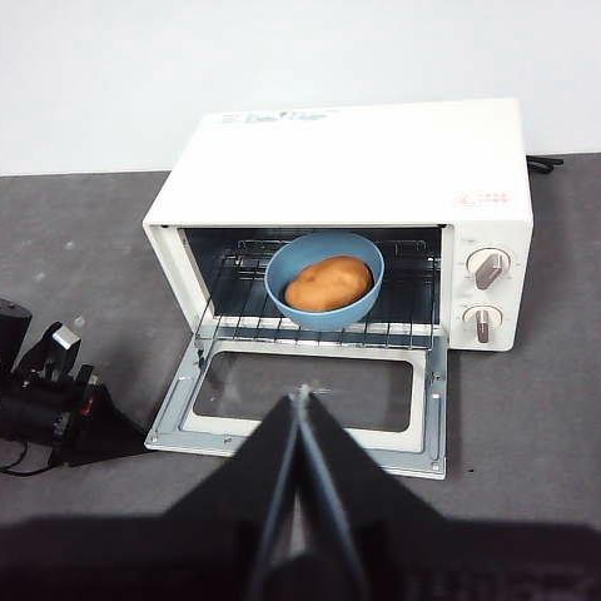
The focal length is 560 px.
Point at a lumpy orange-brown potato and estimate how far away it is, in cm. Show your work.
Pixel: (333, 282)
Endpoints: (284, 299), (368, 271)
Size in pixels = sqrt((368 - 284)**2 + (299 - 271)**2) = 89 px
Actual size ~ 8.9 cm
Depth = focal length * actual size / size in pixels = 560 * 8.9 / 89 = 56.0 cm
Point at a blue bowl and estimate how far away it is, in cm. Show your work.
Pixel: (308, 249)
Endpoints: (264, 281), (381, 281)
Size in pixels = 381 - 264 = 117 px
Actual size ~ 11.8 cm
Depth = focal length * actual size / size in pixels = 560 * 11.8 / 117 = 56.5 cm
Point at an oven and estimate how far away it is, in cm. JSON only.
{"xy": [433, 187], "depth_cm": 51.6}
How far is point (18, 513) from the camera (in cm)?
57.1
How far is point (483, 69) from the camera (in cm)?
78.9
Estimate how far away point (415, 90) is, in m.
0.825
